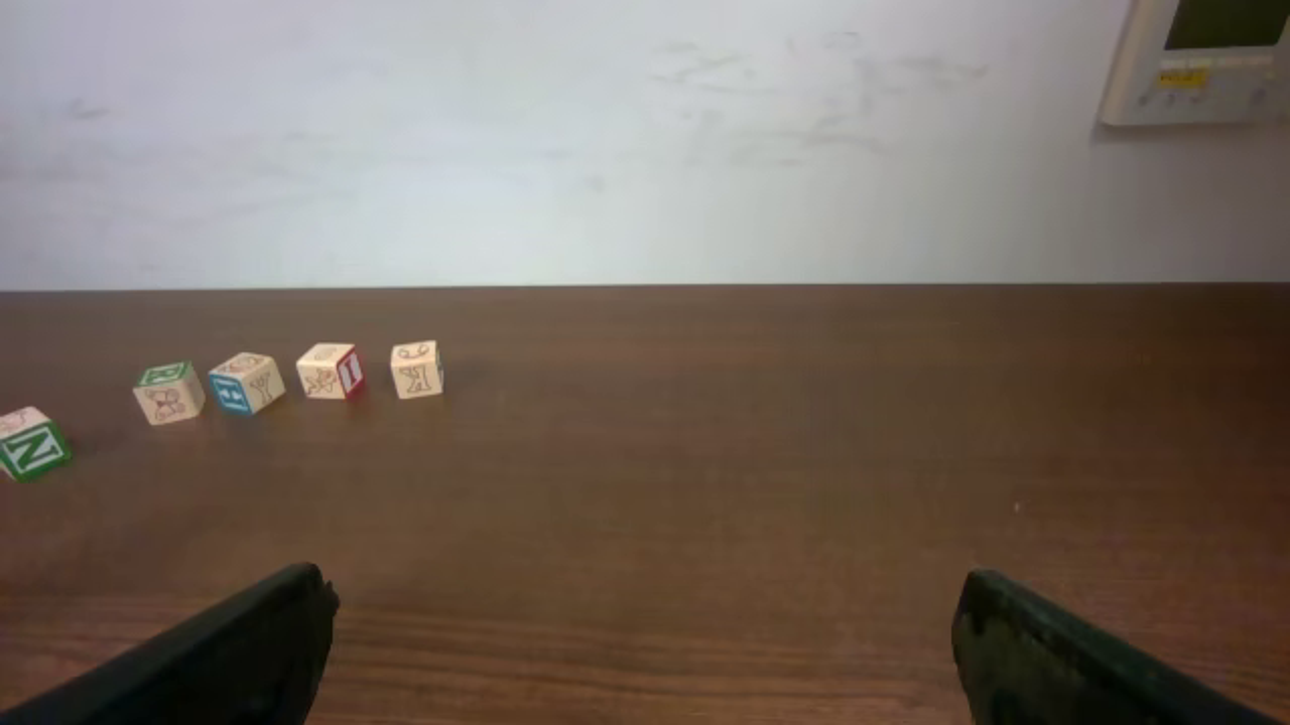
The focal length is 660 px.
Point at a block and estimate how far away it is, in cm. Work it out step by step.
Location: (168, 391)
Endpoints: (164, 365), (175, 422)
Apparent span = sqrt((175 - 164)^2 + (422 - 365)^2) = 58 px
Actual span: about 4.0 cm
Distance = focal length * actual span / apparent span = 660 * 4.0 / 58 = 45.5 cm
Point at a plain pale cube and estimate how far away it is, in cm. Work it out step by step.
Location: (414, 359)
Endpoints: (413, 342), (420, 396)
Apparent span = sqrt((420 - 413)^2 + (396 - 342)^2) = 54 px
Actual span: about 3.9 cm
Distance = focal length * actual span / apparent span = 660 * 3.9 / 54 = 47.7 cm
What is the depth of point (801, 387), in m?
0.461
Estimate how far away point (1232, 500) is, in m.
0.347
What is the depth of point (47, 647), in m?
0.293
